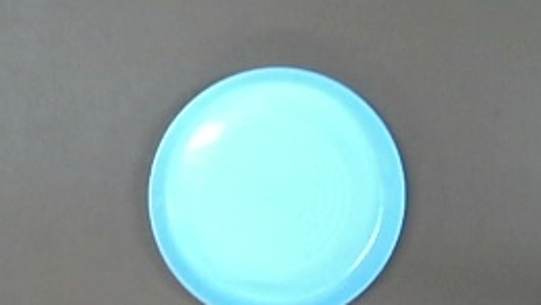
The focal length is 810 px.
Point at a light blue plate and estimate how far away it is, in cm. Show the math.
Pixel: (276, 177)
Opposite edges: (150, 196), (405, 196)
Size in the image = 405 - 150 = 255 px
Physical size: about 18.5 cm
Distance from the camera = focal length * physical size / size in the image = 810 * 18.5 / 255 = 58.8 cm
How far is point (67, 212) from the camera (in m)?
0.616
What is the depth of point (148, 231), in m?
0.613
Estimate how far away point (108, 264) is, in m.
0.618
